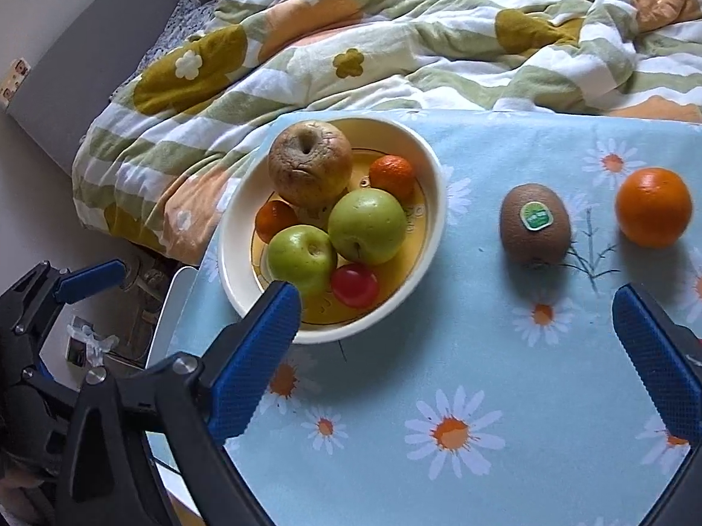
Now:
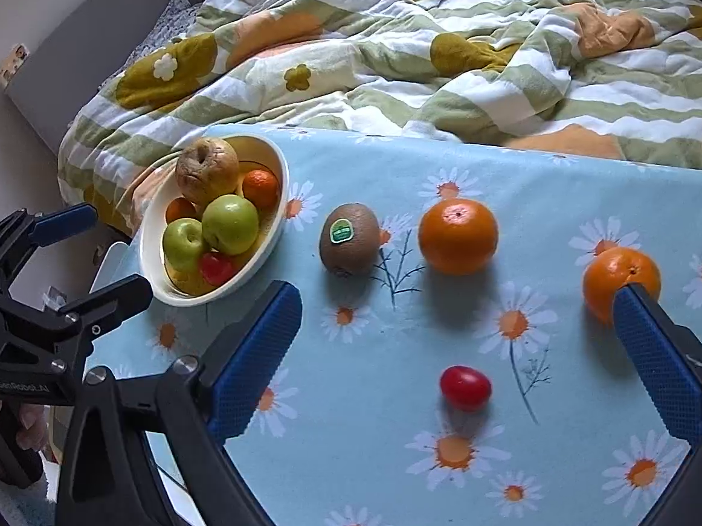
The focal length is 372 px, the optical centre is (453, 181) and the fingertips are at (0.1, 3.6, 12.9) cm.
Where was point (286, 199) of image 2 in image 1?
[442, 186]
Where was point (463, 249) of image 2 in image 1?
[667, 219]
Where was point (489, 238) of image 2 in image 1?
[688, 205]
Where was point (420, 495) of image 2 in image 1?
[656, 484]
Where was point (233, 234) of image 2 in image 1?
[384, 238]
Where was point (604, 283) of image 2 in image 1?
out of view
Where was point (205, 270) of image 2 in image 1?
[340, 289]
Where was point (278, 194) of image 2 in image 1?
[423, 182]
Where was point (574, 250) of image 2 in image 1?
out of view
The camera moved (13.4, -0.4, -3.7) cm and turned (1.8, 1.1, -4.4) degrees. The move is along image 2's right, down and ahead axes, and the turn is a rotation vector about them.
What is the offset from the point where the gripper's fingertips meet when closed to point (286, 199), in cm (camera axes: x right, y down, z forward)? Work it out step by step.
In image 1: (442, 186)
Lens distortion: too large to triangulate
Depth by eye ≈ 30.0 cm
Right of the camera ≈ -14.5 cm
Down from the camera ≈ 1.5 cm
From the fingertips = (right, down, depth) − fingertips = (-14.5, 1.5, 30.0) − (0.1, 3.6, 12.9) = (-14.6, -2.1, 17.1) cm
Is that point where the fingertips would close? no
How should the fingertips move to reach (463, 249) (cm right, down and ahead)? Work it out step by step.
In image 1: (667, 219)
Lens distortion: too large to triangulate
Depth by eye ≈ 25.3 cm
Right of the camera = (x − centre x) × depth / focal length = (463 − 453) × 25.3 / 372 = 0.7 cm
Down from the camera = (y − centre y) × depth / focal length = (249 − 181) × 25.3 / 372 = 4.6 cm
From the fingertips = (right, down, depth) − fingertips = (0.7, 4.6, 25.3) − (0.1, 3.6, 12.9) = (0.6, 1.0, 12.4) cm
Is that point where the fingertips would close? no
